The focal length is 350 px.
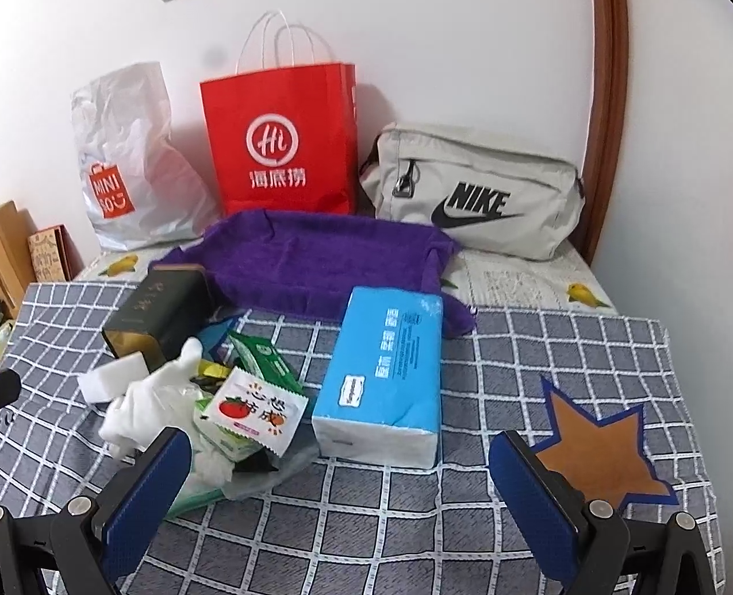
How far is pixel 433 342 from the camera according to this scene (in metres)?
0.283

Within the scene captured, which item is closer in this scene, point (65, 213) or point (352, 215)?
point (352, 215)

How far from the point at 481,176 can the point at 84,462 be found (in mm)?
603

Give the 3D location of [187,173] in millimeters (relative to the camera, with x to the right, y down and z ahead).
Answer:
(-299, -219, 524)

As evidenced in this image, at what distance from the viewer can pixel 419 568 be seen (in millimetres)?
169

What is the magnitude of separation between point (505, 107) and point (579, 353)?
477 mm

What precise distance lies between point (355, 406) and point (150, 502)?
17.3cm

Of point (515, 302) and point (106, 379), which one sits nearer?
point (106, 379)

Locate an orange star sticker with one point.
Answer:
[598, 456]

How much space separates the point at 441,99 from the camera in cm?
56.7

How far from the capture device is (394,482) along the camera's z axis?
236 millimetres

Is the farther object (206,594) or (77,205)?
(77,205)

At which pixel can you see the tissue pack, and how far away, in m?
(385,376), 0.251 m

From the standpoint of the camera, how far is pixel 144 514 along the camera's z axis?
0.062 metres

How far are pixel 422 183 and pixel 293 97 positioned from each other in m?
0.233

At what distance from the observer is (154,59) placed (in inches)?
19.44

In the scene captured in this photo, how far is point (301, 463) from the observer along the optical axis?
246 millimetres

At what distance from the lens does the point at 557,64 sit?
501 millimetres

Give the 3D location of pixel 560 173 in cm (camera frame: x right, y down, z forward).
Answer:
(31.7, -20.8, 49.2)
